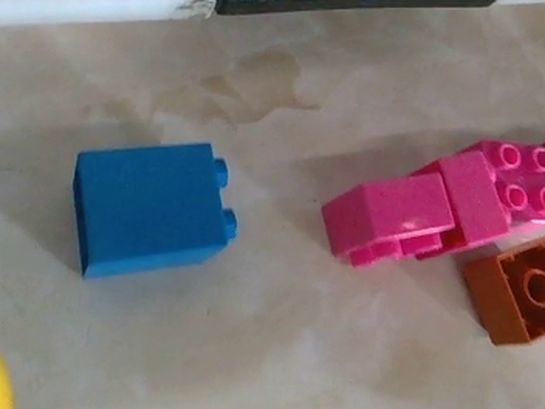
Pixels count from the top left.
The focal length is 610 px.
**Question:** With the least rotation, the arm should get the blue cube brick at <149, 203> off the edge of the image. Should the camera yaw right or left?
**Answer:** right

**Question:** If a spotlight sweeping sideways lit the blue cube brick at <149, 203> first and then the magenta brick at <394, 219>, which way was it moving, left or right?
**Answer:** right

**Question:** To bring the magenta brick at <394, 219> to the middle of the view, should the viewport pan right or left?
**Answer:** right

